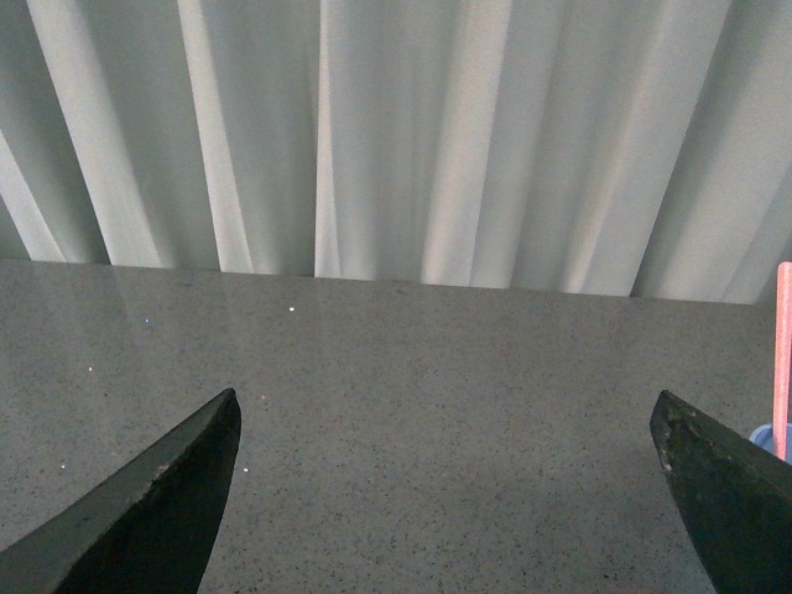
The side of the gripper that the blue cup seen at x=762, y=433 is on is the right.
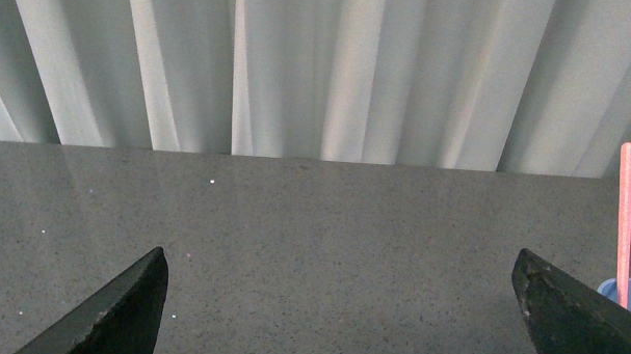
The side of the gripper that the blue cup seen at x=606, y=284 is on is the right.
